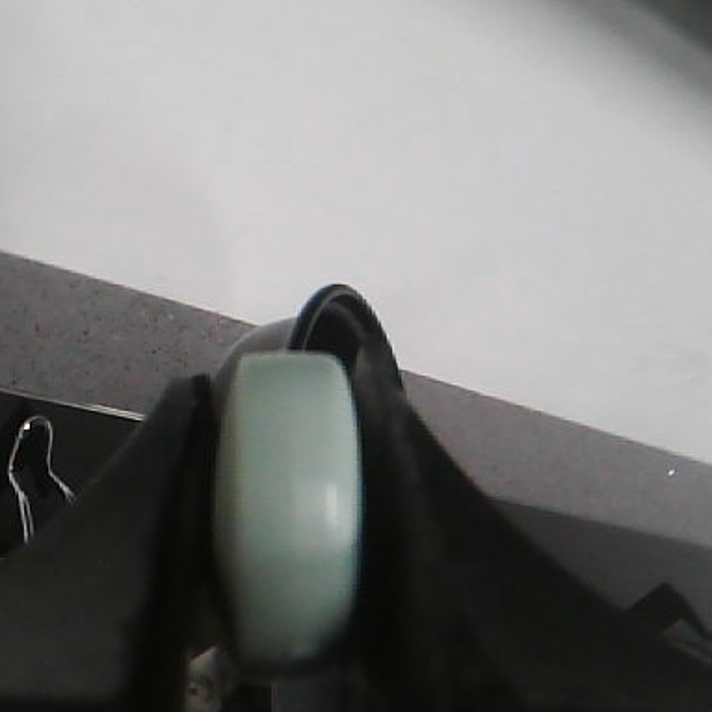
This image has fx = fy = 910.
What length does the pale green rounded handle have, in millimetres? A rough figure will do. ~33 mm.
